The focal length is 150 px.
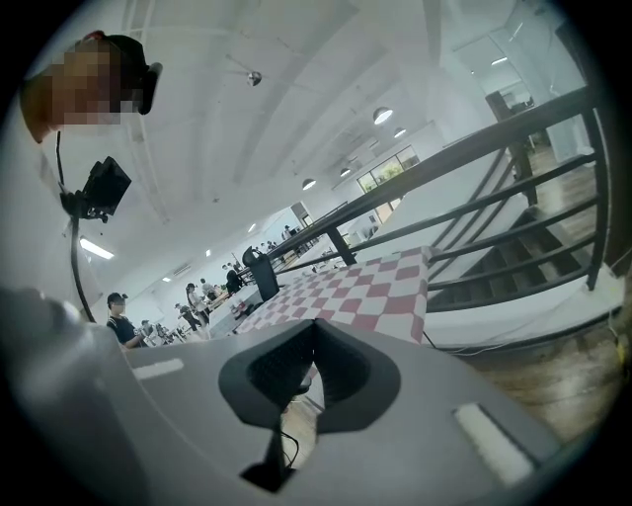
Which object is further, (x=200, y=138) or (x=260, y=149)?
(x=260, y=149)

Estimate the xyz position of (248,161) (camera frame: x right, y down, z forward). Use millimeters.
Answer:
(-2061, -2707, 3972)

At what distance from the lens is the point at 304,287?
1.000 m

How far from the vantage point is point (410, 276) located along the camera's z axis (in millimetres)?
459

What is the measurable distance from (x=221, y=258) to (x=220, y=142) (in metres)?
4.229

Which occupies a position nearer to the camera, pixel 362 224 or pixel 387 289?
pixel 387 289

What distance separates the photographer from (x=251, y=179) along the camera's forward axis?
487.9cm

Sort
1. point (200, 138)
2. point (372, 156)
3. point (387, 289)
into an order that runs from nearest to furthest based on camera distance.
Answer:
1. point (387, 289)
2. point (200, 138)
3. point (372, 156)

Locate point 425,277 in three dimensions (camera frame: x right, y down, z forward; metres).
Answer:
(0.355, 0.089, 0.417)

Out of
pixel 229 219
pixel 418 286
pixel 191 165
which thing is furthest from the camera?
pixel 229 219

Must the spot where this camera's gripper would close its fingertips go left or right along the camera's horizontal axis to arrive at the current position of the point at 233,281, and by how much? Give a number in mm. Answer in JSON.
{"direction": "left", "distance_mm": 1850}

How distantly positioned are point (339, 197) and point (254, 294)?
5675 mm

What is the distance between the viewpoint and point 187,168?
2698 millimetres

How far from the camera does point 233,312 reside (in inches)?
59.63

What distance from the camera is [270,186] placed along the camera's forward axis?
557.2 cm

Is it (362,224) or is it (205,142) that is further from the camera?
(362,224)

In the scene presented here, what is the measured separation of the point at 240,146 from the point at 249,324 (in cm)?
430.0

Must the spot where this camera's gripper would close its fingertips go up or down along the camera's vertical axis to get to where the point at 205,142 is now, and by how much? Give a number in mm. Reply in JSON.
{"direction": "up", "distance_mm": 2459}

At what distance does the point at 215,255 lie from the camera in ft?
17.605

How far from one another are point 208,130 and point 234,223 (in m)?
3.311

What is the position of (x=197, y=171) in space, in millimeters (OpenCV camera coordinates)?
(-3063, -2043, 3033)

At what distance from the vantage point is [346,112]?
12.186 feet

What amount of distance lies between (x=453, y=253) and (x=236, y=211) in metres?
5.888

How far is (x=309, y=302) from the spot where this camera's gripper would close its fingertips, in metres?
0.679

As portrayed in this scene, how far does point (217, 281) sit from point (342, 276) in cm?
612.9

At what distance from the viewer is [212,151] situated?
283.7cm

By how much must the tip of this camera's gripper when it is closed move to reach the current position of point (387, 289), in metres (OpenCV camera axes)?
(0.258, 0.084, 0.376)
